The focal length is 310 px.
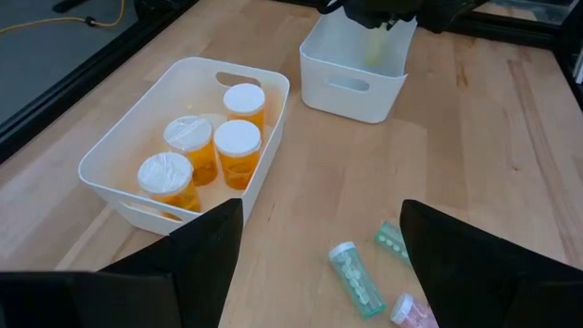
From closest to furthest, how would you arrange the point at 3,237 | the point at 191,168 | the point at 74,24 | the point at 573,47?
the point at 191,168 < the point at 3,237 < the point at 573,47 < the point at 74,24

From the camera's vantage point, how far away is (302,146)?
390mm

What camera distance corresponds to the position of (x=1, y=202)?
31.7 centimetres

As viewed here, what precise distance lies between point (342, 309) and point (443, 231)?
21.4 cm

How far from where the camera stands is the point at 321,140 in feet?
1.309

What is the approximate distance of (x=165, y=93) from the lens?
340 millimetres

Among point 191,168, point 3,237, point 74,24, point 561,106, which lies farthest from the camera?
point 74,24

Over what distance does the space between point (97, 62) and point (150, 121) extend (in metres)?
0.239

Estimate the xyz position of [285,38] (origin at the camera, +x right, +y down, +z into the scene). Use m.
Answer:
(-0.011, -0.234, 0.568)

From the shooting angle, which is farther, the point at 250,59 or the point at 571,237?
the point at 250,59

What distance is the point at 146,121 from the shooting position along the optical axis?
1.036 ft

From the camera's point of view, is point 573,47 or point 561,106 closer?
point 561,106

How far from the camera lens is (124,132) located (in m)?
0.291

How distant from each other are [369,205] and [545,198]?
8.49 inches

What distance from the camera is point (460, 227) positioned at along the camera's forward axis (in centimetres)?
8.0

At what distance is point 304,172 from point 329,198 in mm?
45

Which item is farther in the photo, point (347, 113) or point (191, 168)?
point (347, 113)

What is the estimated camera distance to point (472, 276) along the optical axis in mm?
69

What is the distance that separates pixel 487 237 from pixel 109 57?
55.6 cm

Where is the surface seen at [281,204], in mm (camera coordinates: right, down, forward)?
(-11, 44, 332)

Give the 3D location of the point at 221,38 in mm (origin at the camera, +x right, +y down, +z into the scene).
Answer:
(-128, -230, 557)

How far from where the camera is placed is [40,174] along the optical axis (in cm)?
34.3

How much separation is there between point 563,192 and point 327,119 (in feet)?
0.987
